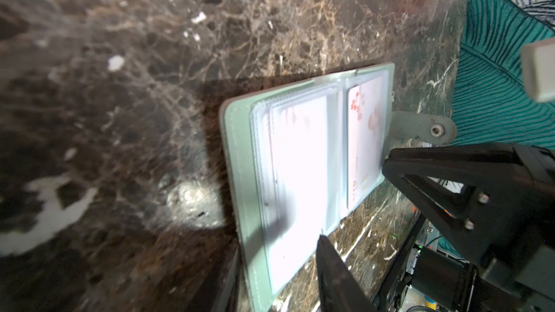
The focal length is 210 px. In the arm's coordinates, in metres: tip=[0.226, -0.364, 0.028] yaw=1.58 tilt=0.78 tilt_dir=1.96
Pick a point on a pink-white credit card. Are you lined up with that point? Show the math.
Pink-white credit card: pixel (368, 95)
Going straight down, the gripper lands at: (262, 238)
Offset right in the picture ≈ 0.102 m
Offset up in the picture ≈ 0.061 m
Picture right, in the arm's axes = (cos(yaw), sin(yaw)) = (cos(1.58), sin(1.58)) = (-0.009, 1.000)
Picture up, in the arm's axes = (-sin(yaw), cos(yaw)) = (-1.000, -0.009)
Move = offset right · picture right + offset up · picture up = 0.102 · (-0.009, 1.000) + 0.061 · (-1.000, -0.009) = (-0.062, 0.101) m
Goal = tip + move = (0.226, -0.364) + (-0.062, 0.101) = (0.164, -0.263) m
Distance to move = √((-0.062)² + 0.101²) = 0.119 m
Lined up (within 0.02 m)? 0.119 ≥ 0.02, so no
